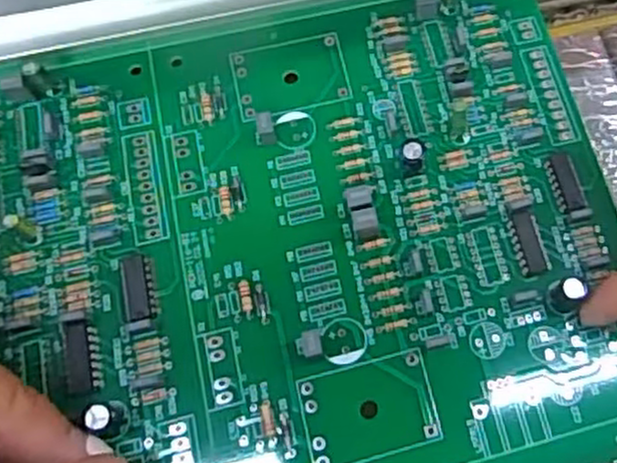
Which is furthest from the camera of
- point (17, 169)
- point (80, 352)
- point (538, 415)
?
point (17, 169)

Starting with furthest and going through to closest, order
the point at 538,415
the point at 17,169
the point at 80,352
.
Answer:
the point at 17,169
the point at 80,352
the point at 538,415

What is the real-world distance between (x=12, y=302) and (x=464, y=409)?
0.133 m

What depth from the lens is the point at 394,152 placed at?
23.0 cm

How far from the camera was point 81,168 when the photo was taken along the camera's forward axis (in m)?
0.242

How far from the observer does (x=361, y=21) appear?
0.813ft

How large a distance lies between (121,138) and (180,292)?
5.5cm

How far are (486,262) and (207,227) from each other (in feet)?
0.280

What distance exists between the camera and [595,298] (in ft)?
0.640

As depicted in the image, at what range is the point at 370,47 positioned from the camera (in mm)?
244

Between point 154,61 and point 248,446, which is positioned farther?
point 154,61

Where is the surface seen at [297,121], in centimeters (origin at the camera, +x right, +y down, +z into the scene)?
(-0.3, -3.6, 23.7)

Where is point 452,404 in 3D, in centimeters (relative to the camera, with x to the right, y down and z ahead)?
(4.1, 4.9, 20.4)

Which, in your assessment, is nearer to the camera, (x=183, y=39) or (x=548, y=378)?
(x=548, y=378)

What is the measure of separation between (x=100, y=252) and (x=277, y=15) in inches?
3.81

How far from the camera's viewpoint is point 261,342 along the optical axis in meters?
0.216

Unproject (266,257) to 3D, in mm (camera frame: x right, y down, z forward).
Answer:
(-11, 8, 224)

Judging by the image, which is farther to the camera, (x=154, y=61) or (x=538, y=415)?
(x=154, y=61)

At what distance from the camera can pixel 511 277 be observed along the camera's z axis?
0.212 meters

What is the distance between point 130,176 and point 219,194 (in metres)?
0.029

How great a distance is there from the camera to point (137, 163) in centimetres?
24.0

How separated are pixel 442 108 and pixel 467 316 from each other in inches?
2.72

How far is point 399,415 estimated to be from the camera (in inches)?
8.08
